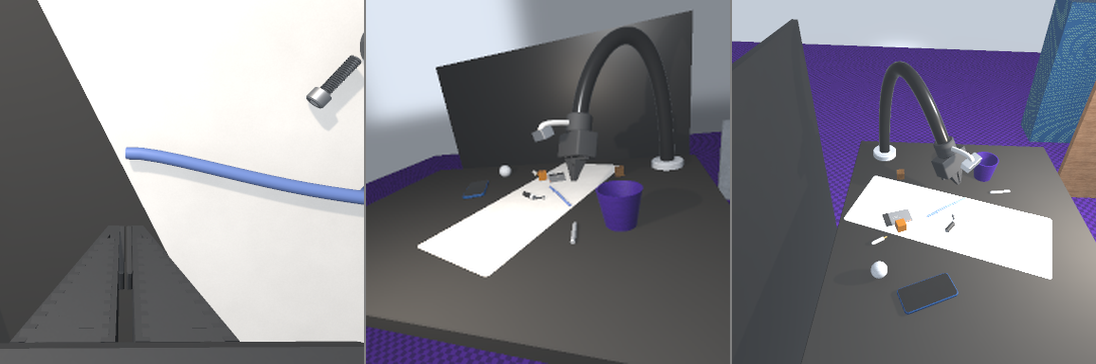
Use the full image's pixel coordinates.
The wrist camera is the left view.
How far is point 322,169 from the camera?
17.1 cm

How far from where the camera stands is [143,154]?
0.542ft

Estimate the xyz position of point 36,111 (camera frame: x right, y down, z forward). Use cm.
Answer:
(-8.4, -4.1, 17.0)

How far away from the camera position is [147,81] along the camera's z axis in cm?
16.4

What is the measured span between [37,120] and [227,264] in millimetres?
137

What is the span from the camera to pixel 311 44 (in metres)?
0.158

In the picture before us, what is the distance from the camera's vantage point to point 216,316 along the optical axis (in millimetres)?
81

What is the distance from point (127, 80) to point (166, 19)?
0.115 ft

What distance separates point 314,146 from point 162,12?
0.333 ft

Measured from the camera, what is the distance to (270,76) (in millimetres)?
162

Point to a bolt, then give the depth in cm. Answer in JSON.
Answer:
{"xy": [333, 83], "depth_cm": 15.4}

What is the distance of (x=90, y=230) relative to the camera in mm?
184

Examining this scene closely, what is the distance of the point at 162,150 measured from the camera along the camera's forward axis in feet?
0.562

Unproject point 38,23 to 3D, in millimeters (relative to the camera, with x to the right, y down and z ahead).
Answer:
(-78, -87, 159)
